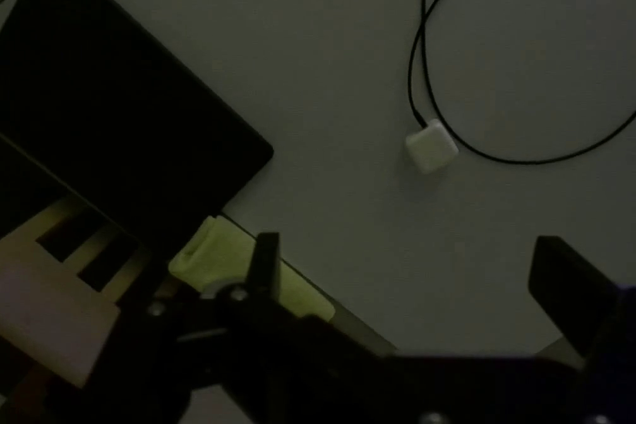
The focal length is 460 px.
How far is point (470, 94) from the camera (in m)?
0.495
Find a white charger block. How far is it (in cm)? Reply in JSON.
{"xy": [431, 145], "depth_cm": 48.9}
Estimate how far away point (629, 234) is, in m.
0.544
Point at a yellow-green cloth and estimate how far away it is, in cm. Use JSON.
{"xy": [212, 258], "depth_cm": 54.6}
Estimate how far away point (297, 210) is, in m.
0.576
